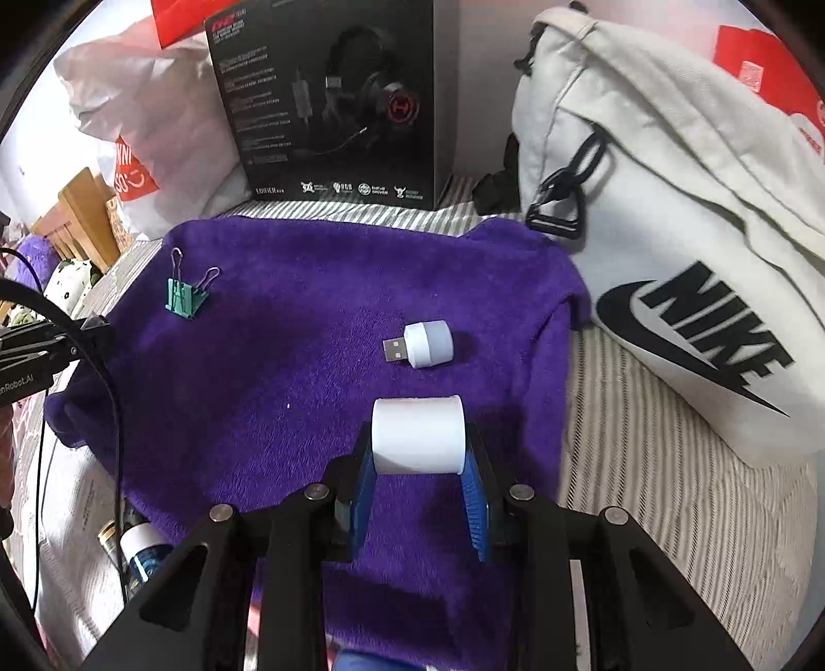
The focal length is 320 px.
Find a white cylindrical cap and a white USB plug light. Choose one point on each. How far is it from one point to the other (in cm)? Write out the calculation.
White cylindrical cap: at (419, 436), depth ≈ 10.1 cm
White USB plug light: at (421, 345), depth ≈ 15.9 cm
Difference in the image plane ≈ 3.1 cm
Depth difference = 15.9 - 10.1 = 5.8 cm
Straight-line distance = sqrt(difference in the image plane^2 + depth difference^2) = sqrt(3.1^2 + 5.8^2) = 6.6 cm
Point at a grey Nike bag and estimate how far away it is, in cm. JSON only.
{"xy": [671, 248], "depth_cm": 10.9}
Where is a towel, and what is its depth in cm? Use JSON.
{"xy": [301, 344], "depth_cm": 18.4}
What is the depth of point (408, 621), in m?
0.102
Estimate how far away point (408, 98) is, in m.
0.180
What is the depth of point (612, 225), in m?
0.127
